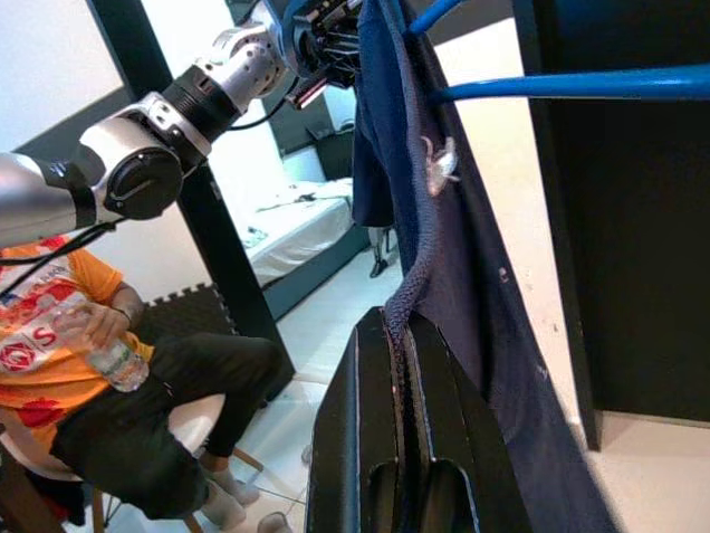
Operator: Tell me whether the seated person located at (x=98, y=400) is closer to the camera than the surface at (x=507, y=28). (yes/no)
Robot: no
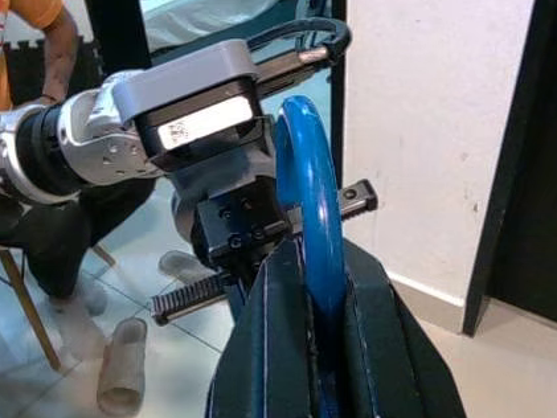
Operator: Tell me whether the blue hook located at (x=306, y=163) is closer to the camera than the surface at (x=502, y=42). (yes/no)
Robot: yes
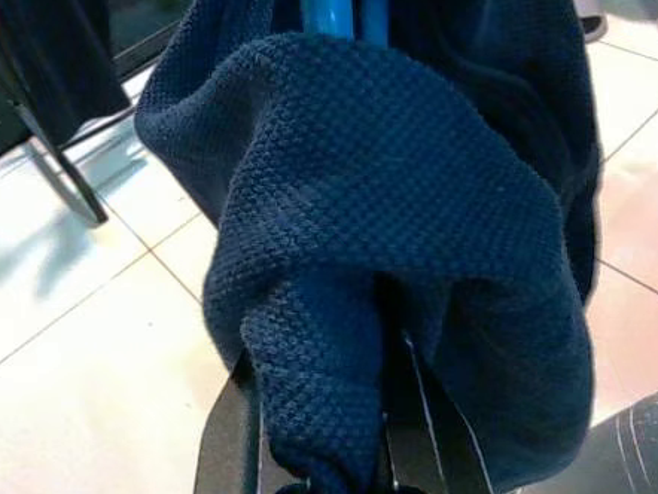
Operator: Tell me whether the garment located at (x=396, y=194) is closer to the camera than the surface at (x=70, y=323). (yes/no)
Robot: yes
